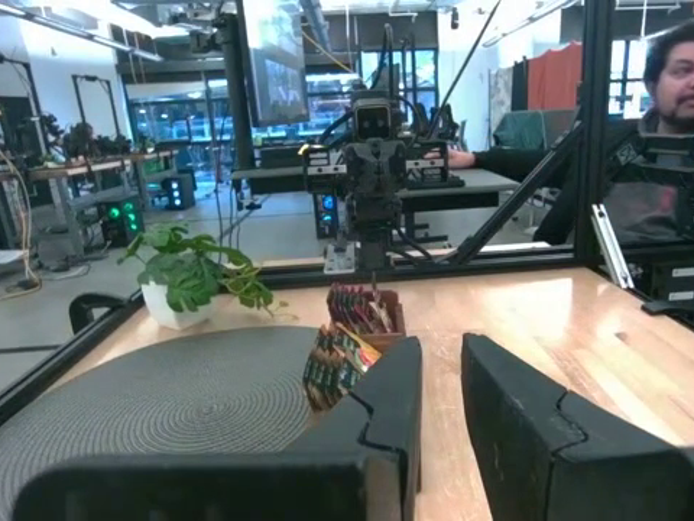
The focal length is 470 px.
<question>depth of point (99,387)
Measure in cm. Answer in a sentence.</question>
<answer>Seen from the camera, point (99,387) lies at a depth of 48.4 centimetres.</answer>
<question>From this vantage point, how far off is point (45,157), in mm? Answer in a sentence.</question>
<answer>From the lens, point (45,157) is about 3571 millimetres away.</answer>
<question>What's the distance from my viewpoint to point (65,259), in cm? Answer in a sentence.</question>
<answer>In camera coordinates, point (65,259) has a depth of 358.8 centimetres.</answer>
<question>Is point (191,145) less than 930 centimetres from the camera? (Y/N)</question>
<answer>Y</answer>
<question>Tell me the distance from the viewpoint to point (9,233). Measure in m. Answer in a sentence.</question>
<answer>From the viewpoint of this photo, point (9,233) is 3.545 metres away.</answer>
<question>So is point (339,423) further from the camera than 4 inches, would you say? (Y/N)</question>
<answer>N</answer>
